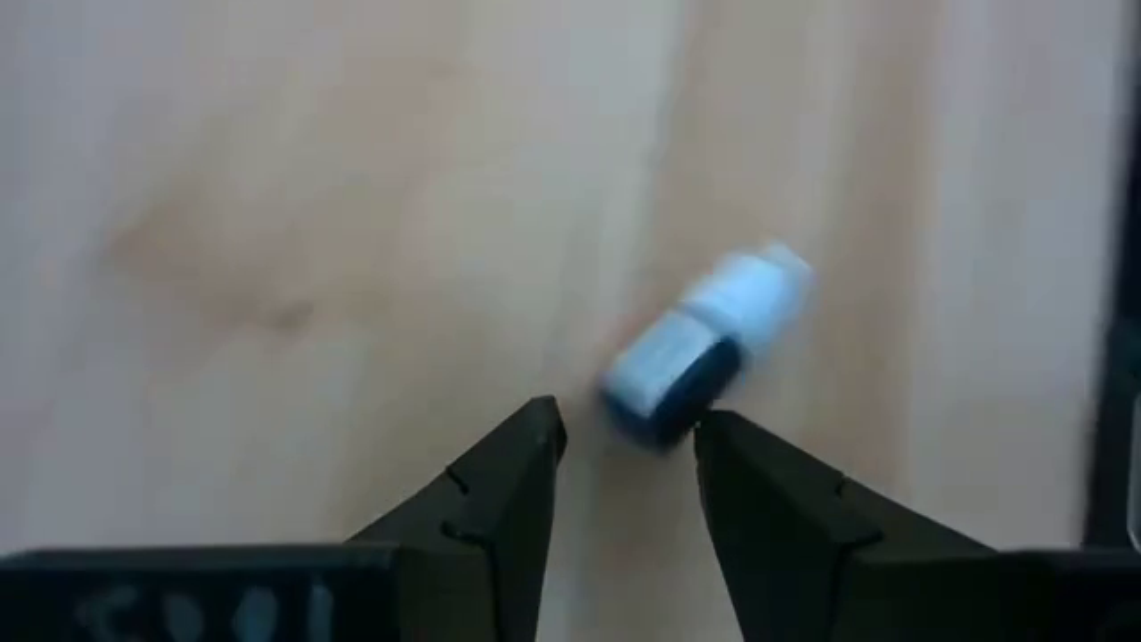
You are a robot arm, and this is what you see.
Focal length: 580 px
**Question:** How far does the small bottle lie from the point of view of this shot? Tell me briefly.
**Answer:** 103 millimeters, roughly.

**Question:** Ignore everything else; how wide is the small bottle? Tell me briefly.
**Answer:** 17 millimeters wide.

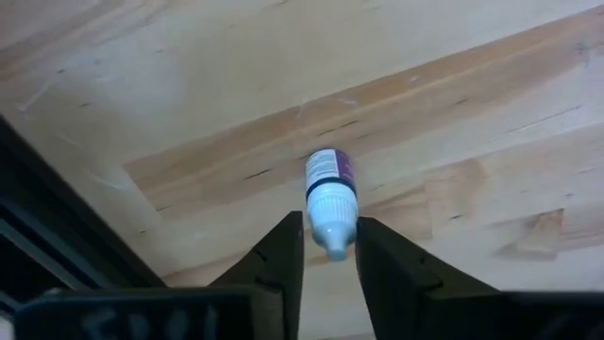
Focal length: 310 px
**Question:** How far does the small white-capped bottle lie from the point of view of this shot? Tell me briefly.
**Answer:** 101 millimeters, roughly.

**Question:** Ignore everything else; how wide is the small white-capped bottle? Tell me briefly.
**Answer:** 17 millimeters wide.

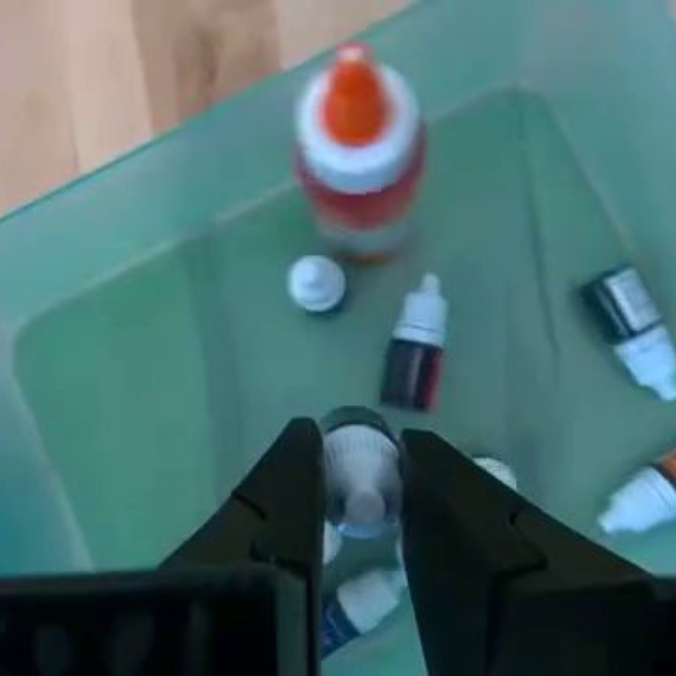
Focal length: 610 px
**Question:** How far does the translucent teal tray lie from the point of view of this shot? Tell me briefly.
**Answer:** 245 millimeters, roughly.

**Question:** Ignore everything else; how wide is the white cap located at 316,275? Tell me briefly.
**Answer:** 21 millimeters wide.

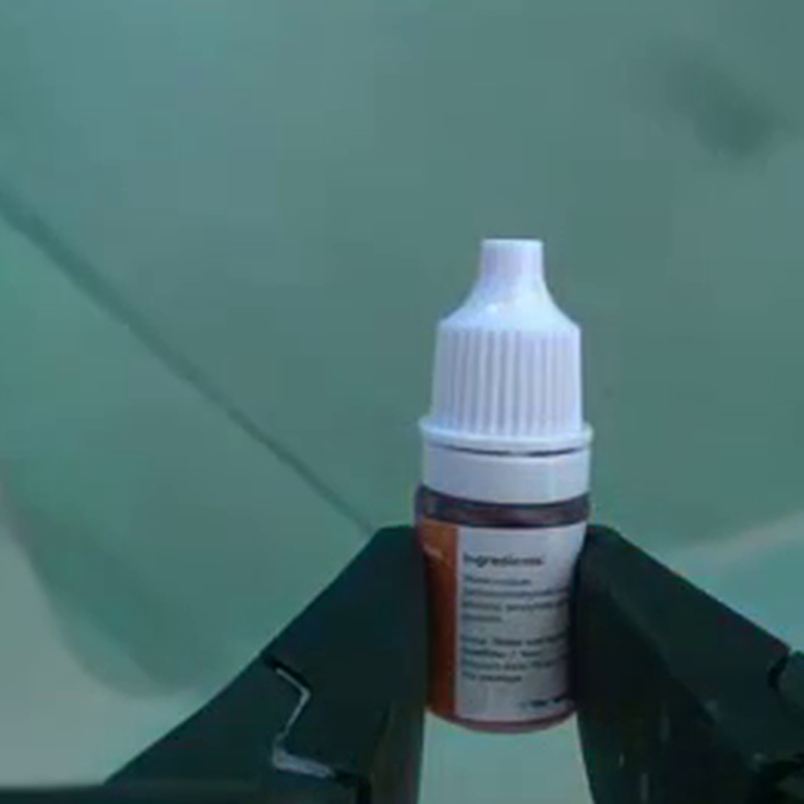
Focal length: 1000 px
**Question:** How far does the white cap located at 507,339 lie from the point of view of this shot? Tell me briefly.
**Answer:** 96 millimeters, roughly.

**Question:** Ignore everything else; how wide is the small red-labelled dropper bottle? Tell me briefly.
**Answer:** 16 millimeters wide.

